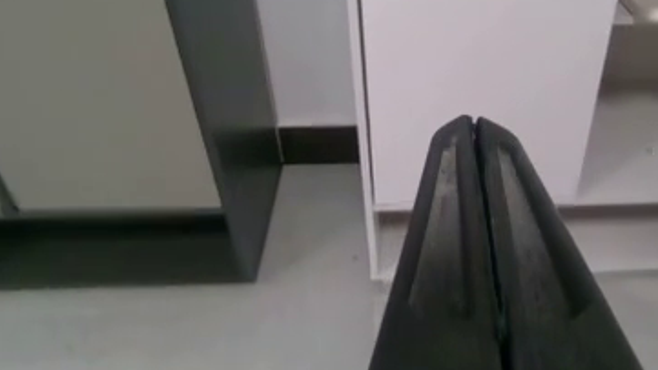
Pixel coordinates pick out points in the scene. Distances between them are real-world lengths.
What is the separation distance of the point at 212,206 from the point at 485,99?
13.11 inches

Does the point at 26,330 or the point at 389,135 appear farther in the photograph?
the point at 26,330

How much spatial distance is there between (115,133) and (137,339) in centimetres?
26.7

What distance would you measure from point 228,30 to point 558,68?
375mm

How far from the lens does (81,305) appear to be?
2.723 ft

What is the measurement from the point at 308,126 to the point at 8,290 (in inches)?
17.68

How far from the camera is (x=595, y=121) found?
776 millimetres

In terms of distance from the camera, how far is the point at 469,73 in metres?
0.574

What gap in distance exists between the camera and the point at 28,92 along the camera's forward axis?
2.103ft

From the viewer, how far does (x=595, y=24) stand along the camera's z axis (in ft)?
1.736

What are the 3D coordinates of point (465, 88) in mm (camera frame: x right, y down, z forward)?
(135, -96, 585)

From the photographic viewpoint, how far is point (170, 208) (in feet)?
2.390

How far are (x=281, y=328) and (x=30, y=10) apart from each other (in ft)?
1.426

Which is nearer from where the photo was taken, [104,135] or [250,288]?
[104,135]

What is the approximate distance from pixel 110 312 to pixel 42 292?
0.106 m

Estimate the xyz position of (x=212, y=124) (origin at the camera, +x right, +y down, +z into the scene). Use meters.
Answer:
(-0.120, -0.064, 0.656)

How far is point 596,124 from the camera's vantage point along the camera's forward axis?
769 mm

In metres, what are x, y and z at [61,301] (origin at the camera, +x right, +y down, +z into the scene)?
(-0.336, 0.147, 0.837)

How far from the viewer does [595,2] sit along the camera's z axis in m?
0.516

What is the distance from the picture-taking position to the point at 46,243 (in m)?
0.865

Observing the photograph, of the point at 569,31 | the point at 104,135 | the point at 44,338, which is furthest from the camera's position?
the point at 44,338

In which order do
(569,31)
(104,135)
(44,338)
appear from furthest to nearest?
(44,338) → (104,135) → (569,31)
